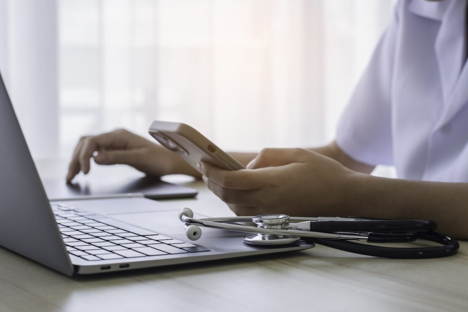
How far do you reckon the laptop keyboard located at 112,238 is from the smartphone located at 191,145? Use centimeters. 16.6 centimeters
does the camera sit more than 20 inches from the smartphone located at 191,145 Yes
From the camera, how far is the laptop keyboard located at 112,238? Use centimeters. 82.8 centimeters
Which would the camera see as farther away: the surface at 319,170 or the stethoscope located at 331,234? The surface at 319,170
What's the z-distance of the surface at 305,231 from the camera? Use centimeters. 82.3 centimeters
